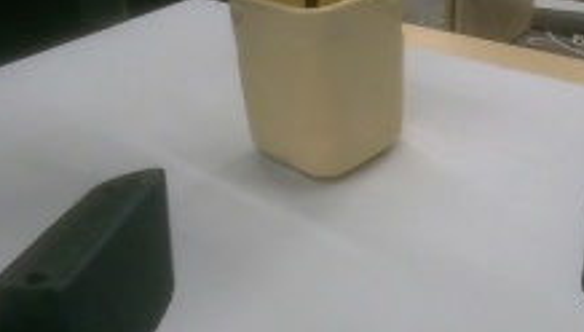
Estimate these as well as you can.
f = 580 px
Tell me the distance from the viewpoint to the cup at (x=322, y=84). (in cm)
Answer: Approx. 31.7cm.
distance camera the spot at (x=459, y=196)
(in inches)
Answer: Approx. 13.1in.
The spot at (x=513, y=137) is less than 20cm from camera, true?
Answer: Nope.
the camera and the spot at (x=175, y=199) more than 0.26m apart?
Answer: Yep.
